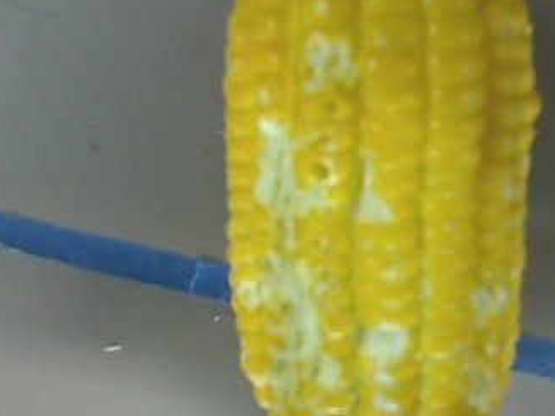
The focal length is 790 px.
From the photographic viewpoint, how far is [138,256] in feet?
0.699

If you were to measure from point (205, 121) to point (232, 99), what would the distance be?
0.086 m

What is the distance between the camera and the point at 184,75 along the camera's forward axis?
20.1 cm

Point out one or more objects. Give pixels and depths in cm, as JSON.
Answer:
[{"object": "corn", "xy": [382, 208], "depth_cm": 10.6}]

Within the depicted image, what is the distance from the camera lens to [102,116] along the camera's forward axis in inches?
8.12

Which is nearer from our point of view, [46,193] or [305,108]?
[305,108]

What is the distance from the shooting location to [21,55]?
0.206 meters

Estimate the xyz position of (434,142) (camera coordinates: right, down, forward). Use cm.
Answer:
(2.1, -0.9, 10.4)

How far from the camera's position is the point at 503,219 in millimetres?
110

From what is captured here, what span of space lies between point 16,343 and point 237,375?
62mm

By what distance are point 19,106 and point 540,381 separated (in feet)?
0.506

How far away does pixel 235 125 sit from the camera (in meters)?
0.117

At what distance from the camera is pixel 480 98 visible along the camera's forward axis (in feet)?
0.343

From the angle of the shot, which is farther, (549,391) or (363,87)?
(549,391)

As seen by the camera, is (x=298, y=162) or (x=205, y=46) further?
(x=205, y=46)

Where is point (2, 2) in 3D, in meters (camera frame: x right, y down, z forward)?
(-0.071, -0.053, 0.203)

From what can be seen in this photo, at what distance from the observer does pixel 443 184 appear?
106 mm

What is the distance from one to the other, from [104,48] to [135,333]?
7.7 centimetres
